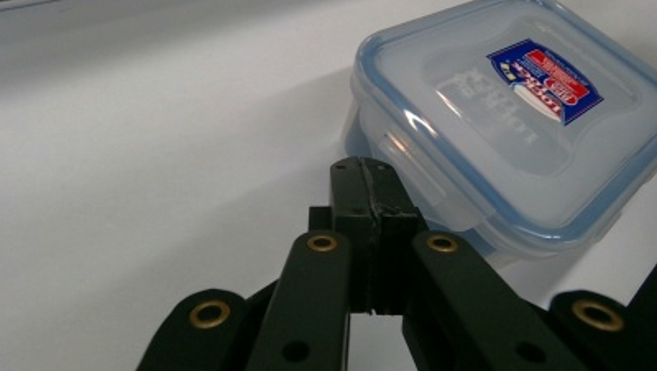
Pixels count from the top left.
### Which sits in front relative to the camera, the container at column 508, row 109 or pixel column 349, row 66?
The container at column 508, row 109.

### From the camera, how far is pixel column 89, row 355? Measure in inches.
It's roughly 4.0 inches from the lens.

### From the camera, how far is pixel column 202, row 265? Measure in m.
Roughly 0.123 meters from the viewpoint.

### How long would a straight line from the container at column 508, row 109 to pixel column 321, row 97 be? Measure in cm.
roughly 8.8 centimeters

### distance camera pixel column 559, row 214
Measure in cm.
10.1 centimeters, roughly.

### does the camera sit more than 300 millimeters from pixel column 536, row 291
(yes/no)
No.

